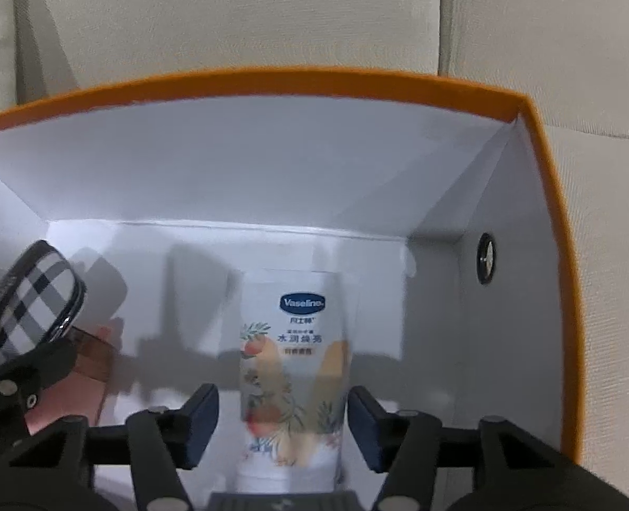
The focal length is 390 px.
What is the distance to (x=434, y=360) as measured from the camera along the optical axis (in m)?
0.19

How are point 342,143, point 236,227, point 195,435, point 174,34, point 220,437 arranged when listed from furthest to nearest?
point 174,34, point 236,227, point 220,437, point 342,143, point 195,435

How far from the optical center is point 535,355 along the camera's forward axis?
4.16 inches

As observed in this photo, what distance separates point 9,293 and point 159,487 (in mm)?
139

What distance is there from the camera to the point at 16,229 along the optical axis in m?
0.21

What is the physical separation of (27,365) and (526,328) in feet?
0.55

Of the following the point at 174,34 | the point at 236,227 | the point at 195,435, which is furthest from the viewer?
the point at 174,34

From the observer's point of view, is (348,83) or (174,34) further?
(174,34)

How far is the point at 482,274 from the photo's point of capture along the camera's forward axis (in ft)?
0.55

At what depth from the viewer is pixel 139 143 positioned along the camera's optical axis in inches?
6.52

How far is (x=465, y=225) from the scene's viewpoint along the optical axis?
7.61 inches

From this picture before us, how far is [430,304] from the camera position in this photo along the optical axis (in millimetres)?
200

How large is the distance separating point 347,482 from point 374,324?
81 millimetres

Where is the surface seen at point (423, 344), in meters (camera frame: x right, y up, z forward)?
(0.056, -0.044, 0.191)

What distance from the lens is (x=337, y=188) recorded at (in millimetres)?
187

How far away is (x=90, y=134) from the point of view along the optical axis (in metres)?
0.16

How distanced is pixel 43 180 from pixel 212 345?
14.5cm

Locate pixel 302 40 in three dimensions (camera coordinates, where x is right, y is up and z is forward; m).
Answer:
(-0.006, 0.162, 0.265)

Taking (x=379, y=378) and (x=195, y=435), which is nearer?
(x=195, y=435)

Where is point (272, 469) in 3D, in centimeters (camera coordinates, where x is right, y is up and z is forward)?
(-1.5, -7.9, 13.1)

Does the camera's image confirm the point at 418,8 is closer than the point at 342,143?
No

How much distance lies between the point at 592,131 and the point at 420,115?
11.04 inches

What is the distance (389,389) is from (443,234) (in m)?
0.09
